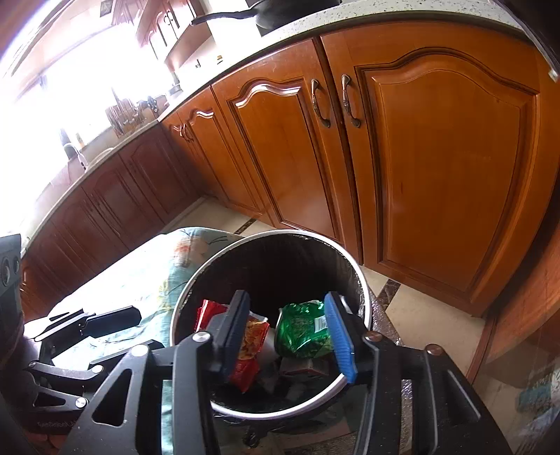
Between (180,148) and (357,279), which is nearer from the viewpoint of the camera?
(357,279)

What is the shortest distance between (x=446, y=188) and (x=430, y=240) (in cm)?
15.5

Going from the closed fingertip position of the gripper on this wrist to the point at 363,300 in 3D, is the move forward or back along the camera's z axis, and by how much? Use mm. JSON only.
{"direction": "forward", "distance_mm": 37}

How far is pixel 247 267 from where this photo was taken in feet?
0.908

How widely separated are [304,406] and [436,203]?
444 millimetres

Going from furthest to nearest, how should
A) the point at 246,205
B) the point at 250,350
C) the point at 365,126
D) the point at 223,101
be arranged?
the point at 246,205 > the point at 223,101 > the point at 365,126 > the point at 250,350

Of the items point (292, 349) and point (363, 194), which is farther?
point (363, 194)

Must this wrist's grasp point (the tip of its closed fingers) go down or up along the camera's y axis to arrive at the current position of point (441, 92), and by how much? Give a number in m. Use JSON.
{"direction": "up", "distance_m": 0.272}

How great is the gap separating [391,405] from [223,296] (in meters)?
0.244

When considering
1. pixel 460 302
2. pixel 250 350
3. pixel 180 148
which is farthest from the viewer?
pixel 180 148

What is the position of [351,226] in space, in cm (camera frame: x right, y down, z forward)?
(19.9, -3.9, 62.3)

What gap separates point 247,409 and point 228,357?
4.79 inches

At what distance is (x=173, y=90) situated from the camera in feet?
3.814

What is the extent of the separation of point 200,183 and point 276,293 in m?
1.341

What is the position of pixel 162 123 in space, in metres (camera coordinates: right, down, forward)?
(-0.828, -0.786, 1.139)

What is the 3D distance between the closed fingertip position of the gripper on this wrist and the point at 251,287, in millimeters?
166

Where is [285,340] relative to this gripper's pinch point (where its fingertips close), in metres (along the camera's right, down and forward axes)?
(-0.001, 0.059, 0.060)

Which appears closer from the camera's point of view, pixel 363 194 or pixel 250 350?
pixel 250 350

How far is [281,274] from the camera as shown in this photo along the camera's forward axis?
0.942 feet

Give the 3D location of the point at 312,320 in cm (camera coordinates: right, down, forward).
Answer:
(2.6, 7.7, 19.4)

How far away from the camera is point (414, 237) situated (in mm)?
479

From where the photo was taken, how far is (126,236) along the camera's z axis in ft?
4.263

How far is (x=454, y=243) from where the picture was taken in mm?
392

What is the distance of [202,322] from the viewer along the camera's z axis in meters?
0.184

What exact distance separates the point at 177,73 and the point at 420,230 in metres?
2.426

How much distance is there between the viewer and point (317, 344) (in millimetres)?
177

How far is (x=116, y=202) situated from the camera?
116.9 centimetres
